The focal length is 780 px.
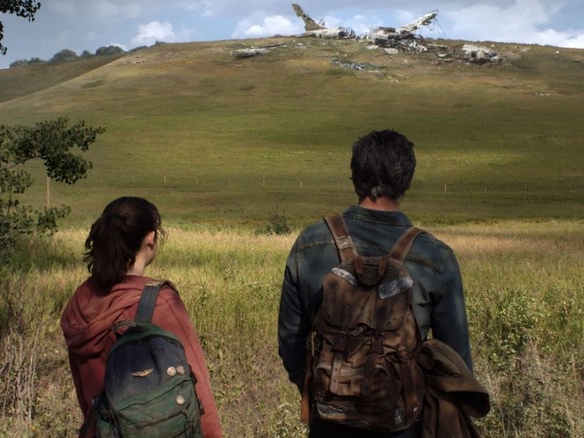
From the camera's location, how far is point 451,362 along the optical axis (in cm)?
280

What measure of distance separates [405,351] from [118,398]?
3.29 feet

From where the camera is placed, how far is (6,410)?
19.6 ft

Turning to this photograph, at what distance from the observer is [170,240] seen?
20733mm

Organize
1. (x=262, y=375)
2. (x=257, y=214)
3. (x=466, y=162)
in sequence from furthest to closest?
(x=466, y=162)
(x=257, y=214)
(x=262, y=375)

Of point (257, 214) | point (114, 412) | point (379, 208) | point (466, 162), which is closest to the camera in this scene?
point (114, 412)

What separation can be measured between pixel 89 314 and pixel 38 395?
3.74 meters

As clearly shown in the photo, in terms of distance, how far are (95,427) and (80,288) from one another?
0.60 meters

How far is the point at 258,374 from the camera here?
6866mm

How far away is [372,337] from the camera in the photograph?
2773mm

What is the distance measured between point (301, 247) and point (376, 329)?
60 cm

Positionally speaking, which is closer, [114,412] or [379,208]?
[114,412]

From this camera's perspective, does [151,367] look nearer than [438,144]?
Yes

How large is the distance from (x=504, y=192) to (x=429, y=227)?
60.0 feet

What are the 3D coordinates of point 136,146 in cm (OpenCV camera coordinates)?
(-1434, -669, 7213)

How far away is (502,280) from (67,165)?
6.90 metres

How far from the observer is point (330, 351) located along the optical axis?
9.27 ft

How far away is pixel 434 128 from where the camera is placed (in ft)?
261

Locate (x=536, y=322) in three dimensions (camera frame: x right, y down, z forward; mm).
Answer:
(2516, 1065, 8009)

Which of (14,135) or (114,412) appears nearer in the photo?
(114,412)

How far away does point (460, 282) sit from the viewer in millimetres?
3088

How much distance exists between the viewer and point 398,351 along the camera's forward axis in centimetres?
278

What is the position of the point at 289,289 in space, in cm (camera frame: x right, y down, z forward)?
(-1, 30, 328)
